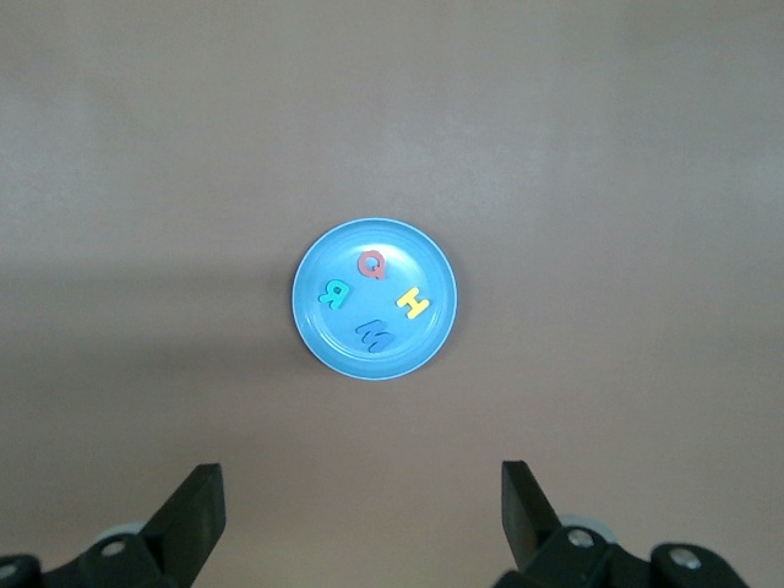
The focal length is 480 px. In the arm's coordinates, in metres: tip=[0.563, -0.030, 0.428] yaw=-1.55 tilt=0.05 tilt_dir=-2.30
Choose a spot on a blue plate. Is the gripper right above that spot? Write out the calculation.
Blue plate: at (374, 299)
Where the gripper would land: (369, 292)
Error right in the image ≈ 0.006 m
Error up in the image ≈ -0.009 m
Image right, in the arm's axes = (cos(yaw), sin(yaw)) = (cos(-1.55), sin(-1.55)) = (0.021, -1.000)
Image up, in the arm's axes = (-sin(yaw), cos(yaw)) = (1.000, 0.021)
Move = error right * image right + error up * image up = 0.006 * (0.021, -1.000) + (-0.009) * (1.000, 0.021) = (-0.009, -0.006) m
Goal = tip + move = (0.563, -0.030) + (-0.009, -0.006) = (0.554, -0.036) m
Distance to move = sqrt((-0.009)^2 + (-0.006)^2) = 0.011 m
Lined up (within 0.02 m)? 0.011 < 0.02, so yes
